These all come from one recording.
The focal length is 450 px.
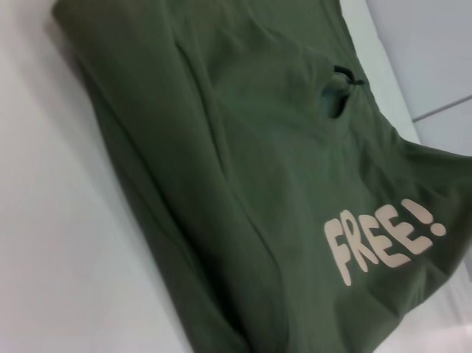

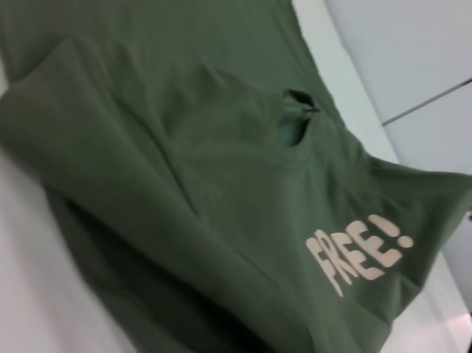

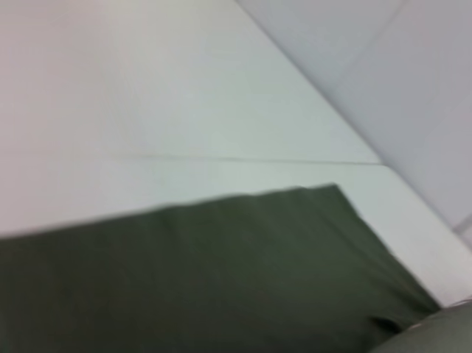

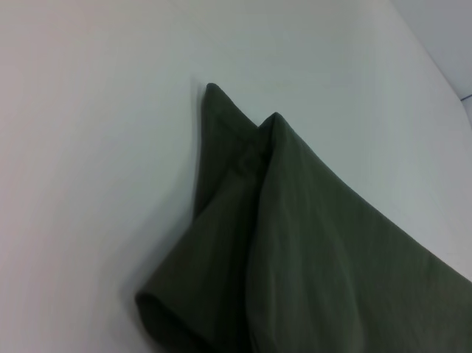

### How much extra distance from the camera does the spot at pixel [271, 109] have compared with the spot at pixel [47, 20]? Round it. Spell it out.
Five inches.

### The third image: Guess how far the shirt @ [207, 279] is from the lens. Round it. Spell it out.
Fifteen inches.

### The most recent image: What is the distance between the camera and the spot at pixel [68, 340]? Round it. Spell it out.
Seven inches.

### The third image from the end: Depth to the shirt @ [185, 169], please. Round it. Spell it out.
Eleven inches.

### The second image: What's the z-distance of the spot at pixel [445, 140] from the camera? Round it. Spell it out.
Thirty-three inches.

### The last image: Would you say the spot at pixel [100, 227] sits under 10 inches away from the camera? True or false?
True.

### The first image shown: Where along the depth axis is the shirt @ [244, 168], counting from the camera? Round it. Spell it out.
Ten inches.

